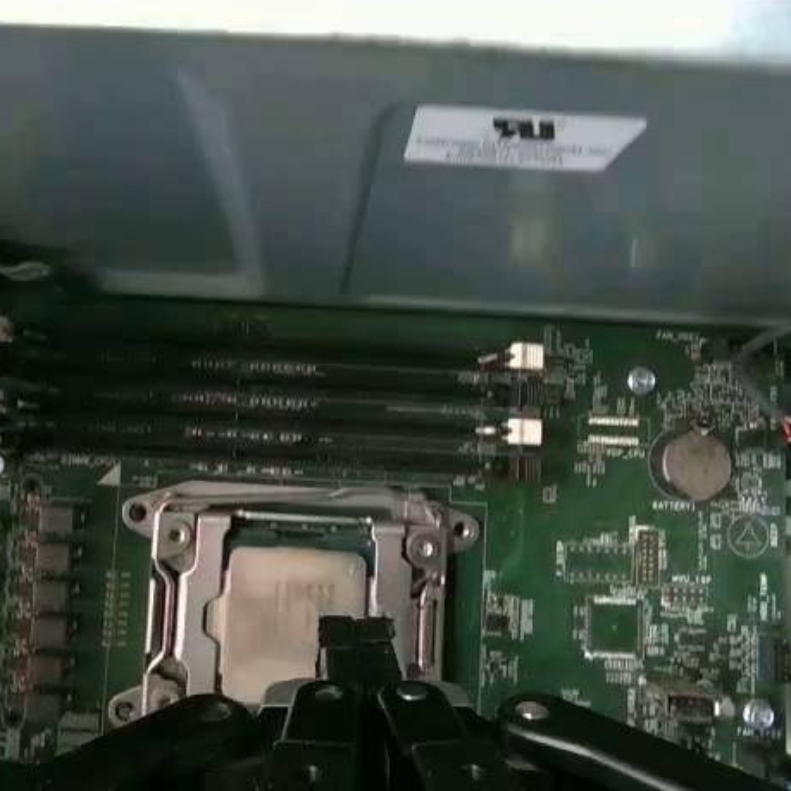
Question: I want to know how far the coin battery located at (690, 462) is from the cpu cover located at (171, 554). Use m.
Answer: It comes to 0.150 m.

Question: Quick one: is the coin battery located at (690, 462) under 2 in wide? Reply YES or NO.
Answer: YES

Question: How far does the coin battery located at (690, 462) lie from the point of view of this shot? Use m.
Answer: 0.194 m from the camera.

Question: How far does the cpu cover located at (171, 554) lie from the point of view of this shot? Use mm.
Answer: It's roughly 191 mm from the lens.

